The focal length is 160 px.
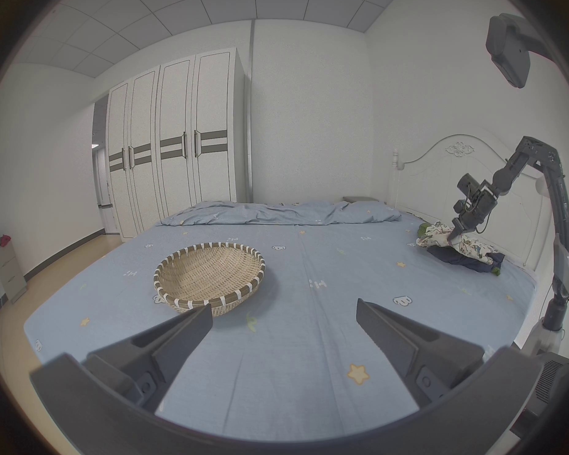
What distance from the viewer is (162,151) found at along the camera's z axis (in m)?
1.184

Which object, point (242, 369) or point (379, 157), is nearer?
point (242, 369)

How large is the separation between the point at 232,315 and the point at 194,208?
41.45 inches

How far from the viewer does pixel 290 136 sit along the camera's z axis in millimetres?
1711

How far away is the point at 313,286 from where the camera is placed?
15.97 inches

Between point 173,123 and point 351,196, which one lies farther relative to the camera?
point 351,196

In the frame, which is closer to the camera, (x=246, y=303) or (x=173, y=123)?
(x=246, y=303)

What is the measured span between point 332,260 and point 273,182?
1517 mm

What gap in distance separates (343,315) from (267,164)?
5.861 ft

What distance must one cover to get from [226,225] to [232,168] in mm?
668

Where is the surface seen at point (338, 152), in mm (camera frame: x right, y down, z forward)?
(663, -920, 1794)

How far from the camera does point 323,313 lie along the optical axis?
1.040ft

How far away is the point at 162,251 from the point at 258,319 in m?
0.547

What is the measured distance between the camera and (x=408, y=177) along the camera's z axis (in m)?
1.182

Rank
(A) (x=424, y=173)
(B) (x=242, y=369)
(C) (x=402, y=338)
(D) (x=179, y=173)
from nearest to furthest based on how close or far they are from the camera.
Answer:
1. (C) (x=402, y=338)
2. (B) (x=242, y=369)
3. (A) (x=424, y=173)
4. (D) (x=179, y=173)

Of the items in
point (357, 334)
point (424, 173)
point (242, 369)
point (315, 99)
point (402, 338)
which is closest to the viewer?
point (402, 338)

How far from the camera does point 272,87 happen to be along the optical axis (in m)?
1.493

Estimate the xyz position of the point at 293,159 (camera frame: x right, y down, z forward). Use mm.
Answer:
(108, -801, 1796)

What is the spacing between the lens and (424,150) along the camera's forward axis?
948mm

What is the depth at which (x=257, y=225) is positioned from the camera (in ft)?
2.904

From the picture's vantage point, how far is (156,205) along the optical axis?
134.9 cm

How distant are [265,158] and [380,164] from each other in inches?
53.97

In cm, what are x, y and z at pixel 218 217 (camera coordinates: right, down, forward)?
(-39.2, -5.9, 91.2)
